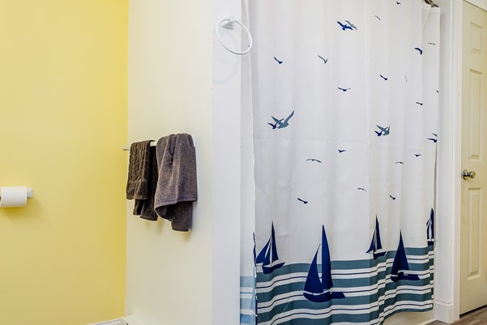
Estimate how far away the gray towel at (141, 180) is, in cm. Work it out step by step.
Opposite edges: (142, 141), (142, 218)
Physical size ≈ 36.6 cm
Size in the image = 218 - 141 = 77 px
Focal length ≈ 390 px
Distance from the camera = focal length × physical size / size in the image = 390 × 36.6 / 77 = 185.4 cm
